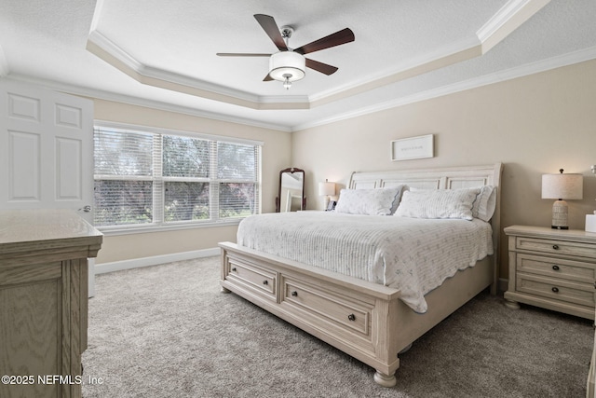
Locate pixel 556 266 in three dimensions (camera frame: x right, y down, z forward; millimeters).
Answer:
(2246, 583, 2516)

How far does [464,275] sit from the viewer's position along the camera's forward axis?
2.54 meters

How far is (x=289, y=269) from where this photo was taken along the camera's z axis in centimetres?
230

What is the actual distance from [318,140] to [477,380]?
4432 mm

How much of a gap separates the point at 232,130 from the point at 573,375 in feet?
16.5

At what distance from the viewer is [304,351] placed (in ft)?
6.61

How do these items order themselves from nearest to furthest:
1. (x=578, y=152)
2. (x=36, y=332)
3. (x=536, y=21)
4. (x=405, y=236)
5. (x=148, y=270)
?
1. (x=36, y=332)
2. (x=405, y=236)
3. (x=536, y=21)
4. (x=578, y=152)
5. (x=148, y=270)

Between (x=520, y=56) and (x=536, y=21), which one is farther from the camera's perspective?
(x=520, y=56)

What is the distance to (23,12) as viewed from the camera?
2.18m

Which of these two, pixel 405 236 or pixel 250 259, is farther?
pixel 250 259

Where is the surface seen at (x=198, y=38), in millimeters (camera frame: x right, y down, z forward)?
(-993, -1604, 2898)

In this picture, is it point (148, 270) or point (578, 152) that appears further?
point (148, 270)

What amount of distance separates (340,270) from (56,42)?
10.5 feet

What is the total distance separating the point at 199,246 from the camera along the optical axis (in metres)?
4.91

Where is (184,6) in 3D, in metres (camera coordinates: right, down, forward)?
(-0.94, -1.60, 2.41)

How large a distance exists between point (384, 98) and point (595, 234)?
2.78 meters

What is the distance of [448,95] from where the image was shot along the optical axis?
3.71m

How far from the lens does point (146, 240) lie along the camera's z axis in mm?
4324

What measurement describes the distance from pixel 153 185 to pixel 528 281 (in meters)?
4.77

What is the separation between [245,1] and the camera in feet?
7.75

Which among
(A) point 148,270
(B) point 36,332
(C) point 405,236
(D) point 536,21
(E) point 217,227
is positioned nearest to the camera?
(B) point 36,332

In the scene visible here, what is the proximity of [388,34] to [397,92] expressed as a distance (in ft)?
4.03

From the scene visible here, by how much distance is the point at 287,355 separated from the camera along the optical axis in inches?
77.4
